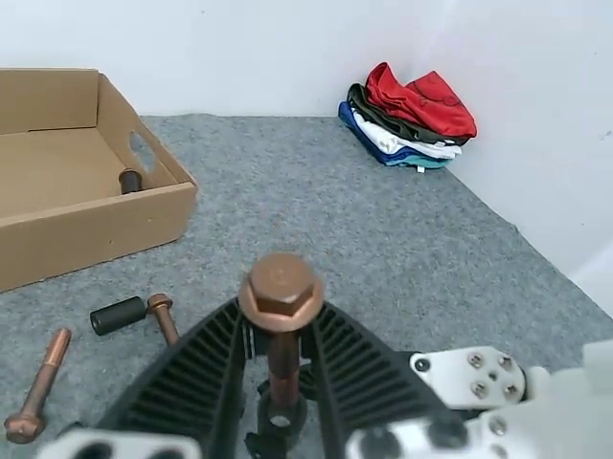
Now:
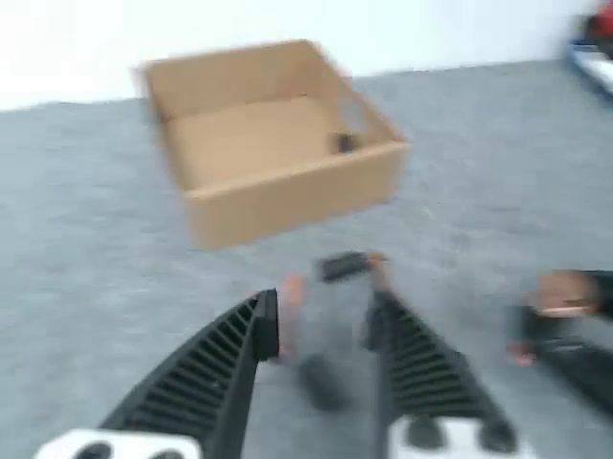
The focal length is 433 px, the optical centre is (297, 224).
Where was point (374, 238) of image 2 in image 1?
[159, 281]
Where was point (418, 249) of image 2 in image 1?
[207, 289]
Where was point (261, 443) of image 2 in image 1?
out of view
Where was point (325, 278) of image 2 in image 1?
[96, 329]
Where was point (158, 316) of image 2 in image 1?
out of view
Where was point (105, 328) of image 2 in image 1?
out of view
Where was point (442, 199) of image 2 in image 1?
[232, 238]
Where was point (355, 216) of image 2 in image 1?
[139, 259]
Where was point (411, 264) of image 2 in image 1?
[199, 305]
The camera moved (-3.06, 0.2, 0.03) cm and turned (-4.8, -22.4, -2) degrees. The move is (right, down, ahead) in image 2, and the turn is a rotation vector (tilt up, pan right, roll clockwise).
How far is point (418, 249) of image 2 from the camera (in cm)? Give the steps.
Match in image 1: (207, 289)
Lens distortion: small
Without the rotation = (207, 289) rotated by (4.8, 22.4, 2) degrees = (377, 251)
Parallax in x = 377 − 418 = -41 px
Pixels from centre = 377 − 297 = 80 px
Depth = (focal length × move right − pixels from centre × move ahead) / parallax = (433 × (-3.06) − 80 × 0.03) / (-41) = (-1324.98 − 2.4) / (-41) = -1327.38 / (-41) = 32.4 cm
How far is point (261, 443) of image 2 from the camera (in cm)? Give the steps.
Match in image 1: out of view, so can't triangulate
Estimated depth ≈ 24.5 cm
